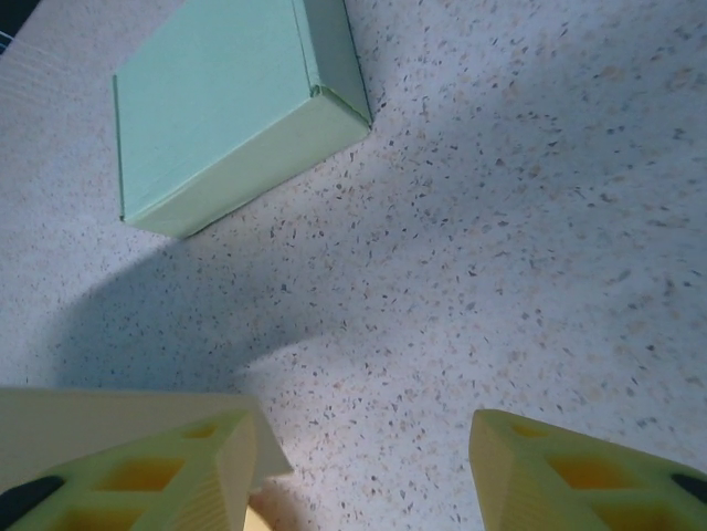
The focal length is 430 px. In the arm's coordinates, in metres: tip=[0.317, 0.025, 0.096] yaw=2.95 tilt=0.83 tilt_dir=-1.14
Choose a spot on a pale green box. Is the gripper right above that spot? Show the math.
Pale green box: pixel (244, 91)
Going straight down, the gripper lands at: (483, 394)
Offset right in the picture ≈ -0.086 m
Offset up in the picture ≈ 0.133 m
Picture right, in the arm's axes = (cos(yaw), sin(yaw)) = (cos(2.95), sin(2.95)) = (-0.982, 0.190)
Picture up, in the arm's axes = (-sin(yaw), cos(yaw)) = (-0.190, -0.982)
Move = offset right × picture right + offset up × picture up = -0.086 × (-0.982, 0.190) + 0.133 × (-0.190, -0.982) = (0.059, -0.147) m
Goal = tip + move = (0.317, 0.025) + (0.059, -0.147) = (0.376, -0.122) m
Length of the move = √(0.059² + (-0.147)²) = 0.158 m
Lined up (within 0.02 m)? 0.158 ≥ 0.02, so no
